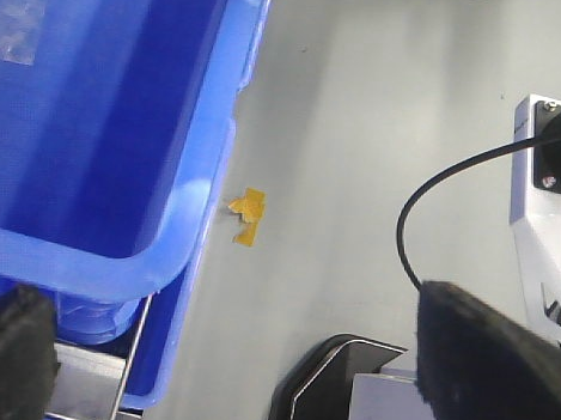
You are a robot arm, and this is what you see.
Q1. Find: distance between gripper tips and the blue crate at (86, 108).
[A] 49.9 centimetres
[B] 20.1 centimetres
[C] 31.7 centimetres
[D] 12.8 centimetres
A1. [C]

